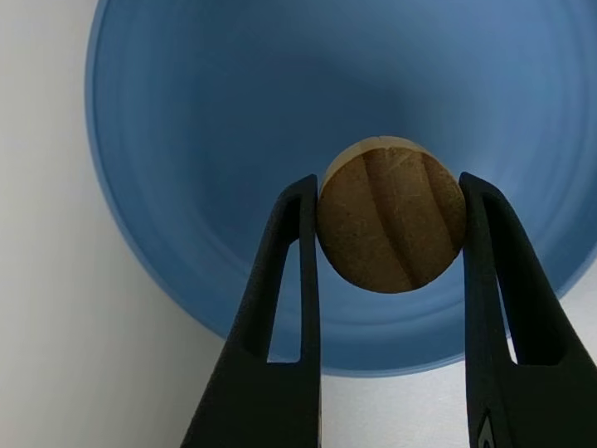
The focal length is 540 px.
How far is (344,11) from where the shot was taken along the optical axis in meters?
0.206

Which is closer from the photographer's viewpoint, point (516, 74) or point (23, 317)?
point (516, 74)

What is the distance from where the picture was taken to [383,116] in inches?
8.31

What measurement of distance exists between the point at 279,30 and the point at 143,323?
0.138 metres

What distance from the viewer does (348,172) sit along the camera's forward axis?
0.116 meters

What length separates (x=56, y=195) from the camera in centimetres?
24.0

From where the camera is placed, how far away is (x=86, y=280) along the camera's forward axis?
0.243 m

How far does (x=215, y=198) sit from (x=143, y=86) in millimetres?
52

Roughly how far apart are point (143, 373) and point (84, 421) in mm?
37

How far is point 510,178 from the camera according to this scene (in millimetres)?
205

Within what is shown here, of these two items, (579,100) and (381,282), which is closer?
(381,282)

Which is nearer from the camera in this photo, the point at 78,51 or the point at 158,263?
the point at 158,263

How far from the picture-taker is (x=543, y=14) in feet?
0.633

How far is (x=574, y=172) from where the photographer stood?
7.67 inches

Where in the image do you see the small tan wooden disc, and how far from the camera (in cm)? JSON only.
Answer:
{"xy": [390, 220], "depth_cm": 11.7}

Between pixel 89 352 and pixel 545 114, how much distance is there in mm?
217

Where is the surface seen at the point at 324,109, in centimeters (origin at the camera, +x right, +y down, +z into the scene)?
(1.1, -4.5, 21.4)

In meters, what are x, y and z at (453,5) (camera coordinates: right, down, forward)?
(0.059, -0.083, 0.200)
